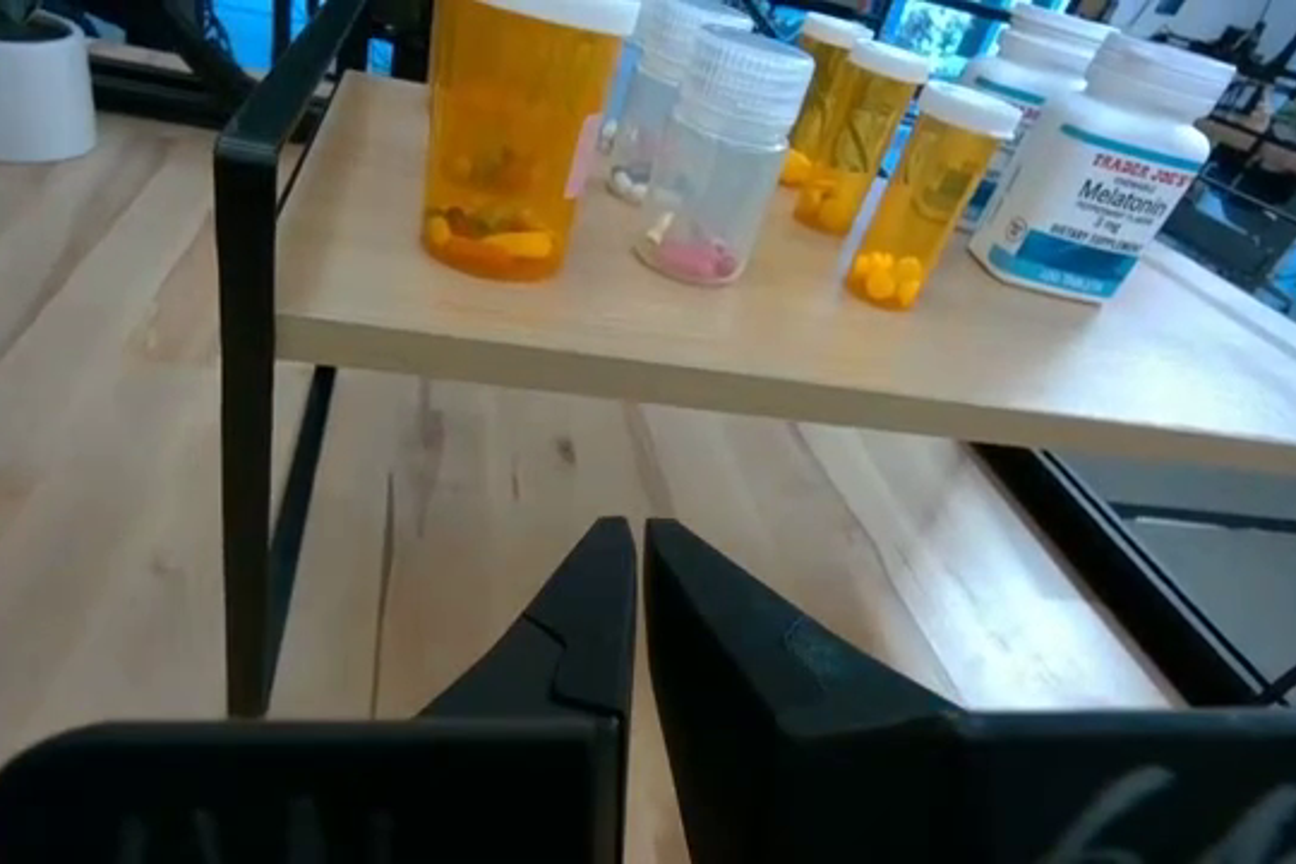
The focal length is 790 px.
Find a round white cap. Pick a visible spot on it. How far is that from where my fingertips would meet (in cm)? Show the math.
Where the fingertips would meet: pixel (654, 569), depth ≈ 10.9 cm
Round white cap: pixel (879, 58), depth ≈ 24.8 cm
Ahead = object depth − fingertip depth = 24.8 − 10.9 = 13.9 cm
Right of the fingertips ≈ 8.5 cm
Down from the fingertips ≈ -13.8 cm
Total distance = √(ahead² + right² + down²) = √(13.9² + 8.5² + (-13.8)²) = 21.4 cm
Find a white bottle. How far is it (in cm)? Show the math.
Pixel: (1114, 147)
Edges: (1040, 123), (1172, 210)
Apparent size = √((1172 − 1040)² + (210 − 123)²) = 158 px
Physical size ≈ 5.4 cm
Depth = focal length × physical size ÷ apparent size = 790 × 5.4 ÷ 158 = 27.0 cm
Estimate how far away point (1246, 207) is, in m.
3.036
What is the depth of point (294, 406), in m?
0.368
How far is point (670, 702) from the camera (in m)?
0.087
